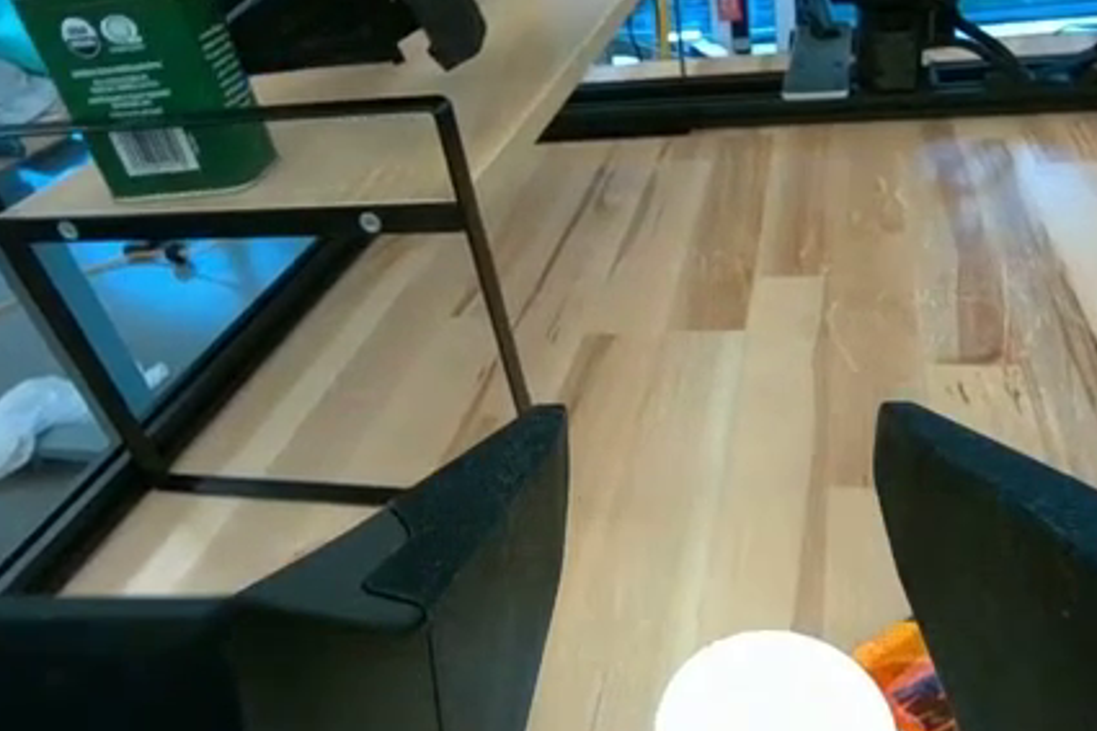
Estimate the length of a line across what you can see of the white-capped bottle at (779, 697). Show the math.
Actual size ≈ 4.2 cm
Edges: (662, 697), (884, 697)
Apparent size = 884 - 662 = 222 px
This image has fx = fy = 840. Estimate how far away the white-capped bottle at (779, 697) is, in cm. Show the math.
Distance from the camera = focal length × actual size / apparent size = 840 × 4.2 / 222 = 15.9 cm
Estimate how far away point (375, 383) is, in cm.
44.9
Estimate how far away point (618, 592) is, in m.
0.315
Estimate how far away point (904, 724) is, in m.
0.235
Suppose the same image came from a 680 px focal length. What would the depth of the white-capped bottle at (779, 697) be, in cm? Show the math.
Distance from the camera = focal length × actual size / apparent size = 680 × 4.2 / 222 = 12.9 cm
